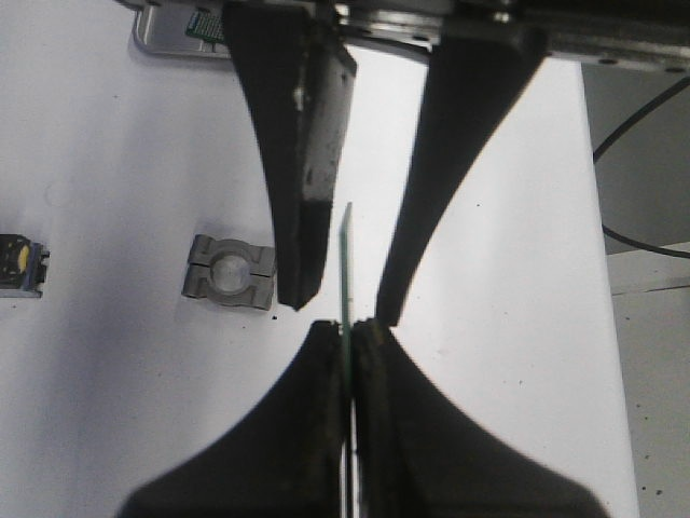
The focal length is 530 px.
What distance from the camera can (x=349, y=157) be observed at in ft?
1.181

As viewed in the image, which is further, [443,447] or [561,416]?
[561,416]

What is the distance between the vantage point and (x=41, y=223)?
1.099 feet

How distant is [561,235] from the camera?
347mm

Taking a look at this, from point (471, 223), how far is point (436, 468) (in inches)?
11.69

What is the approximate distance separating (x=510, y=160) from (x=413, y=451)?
0.324 meters

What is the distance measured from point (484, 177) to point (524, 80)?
260 mm

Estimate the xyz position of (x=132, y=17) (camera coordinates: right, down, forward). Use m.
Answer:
(-0.155, -0.157, 0.387)

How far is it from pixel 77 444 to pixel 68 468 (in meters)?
0.013

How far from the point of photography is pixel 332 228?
13.52 inches

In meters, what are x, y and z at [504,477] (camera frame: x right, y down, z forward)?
(0.018, 0.027, 0.060)

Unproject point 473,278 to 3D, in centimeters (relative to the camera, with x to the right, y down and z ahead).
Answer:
(8.1, 2.8, 33.5)

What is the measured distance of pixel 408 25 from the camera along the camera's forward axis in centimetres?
11.1

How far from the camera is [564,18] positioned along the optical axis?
104 mm

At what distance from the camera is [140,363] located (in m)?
0.311

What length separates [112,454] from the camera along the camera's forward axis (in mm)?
295

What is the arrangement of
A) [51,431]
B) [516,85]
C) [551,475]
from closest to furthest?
[551,475] → [516,85] → [51,431]

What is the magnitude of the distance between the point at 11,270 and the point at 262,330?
0.139 metres

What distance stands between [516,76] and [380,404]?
2.68 inches

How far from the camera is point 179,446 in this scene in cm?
29.7

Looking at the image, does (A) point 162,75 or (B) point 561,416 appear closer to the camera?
(B) point 561,416

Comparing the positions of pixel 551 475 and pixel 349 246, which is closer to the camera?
pixel 551 475

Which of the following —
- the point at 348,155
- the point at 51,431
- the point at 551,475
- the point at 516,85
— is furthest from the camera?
the point at 348,155
